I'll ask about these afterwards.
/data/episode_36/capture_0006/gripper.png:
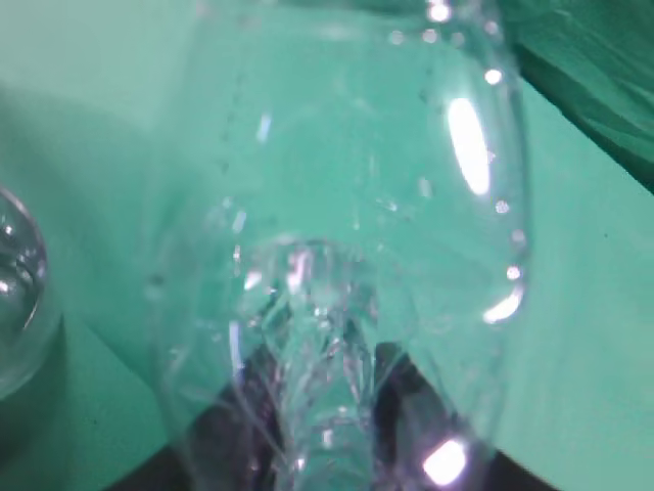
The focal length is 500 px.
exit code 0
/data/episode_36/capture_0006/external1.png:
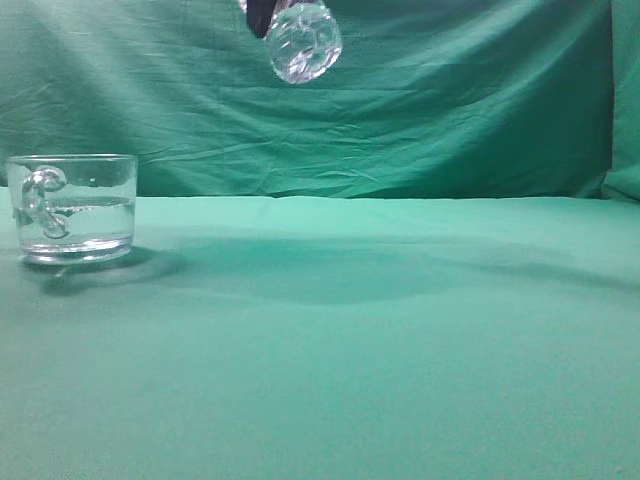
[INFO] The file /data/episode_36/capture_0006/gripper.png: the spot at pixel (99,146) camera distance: 291 millimetres
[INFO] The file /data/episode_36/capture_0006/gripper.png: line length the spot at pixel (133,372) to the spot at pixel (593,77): 388 millimetres
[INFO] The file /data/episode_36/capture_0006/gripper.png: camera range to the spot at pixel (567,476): 285 millimetres
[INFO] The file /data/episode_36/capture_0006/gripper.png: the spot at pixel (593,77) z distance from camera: 397 millimetres
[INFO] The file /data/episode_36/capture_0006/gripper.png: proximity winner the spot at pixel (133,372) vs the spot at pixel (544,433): the spot at pixel (133,372)
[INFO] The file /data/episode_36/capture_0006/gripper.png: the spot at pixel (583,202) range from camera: 358 millimetres
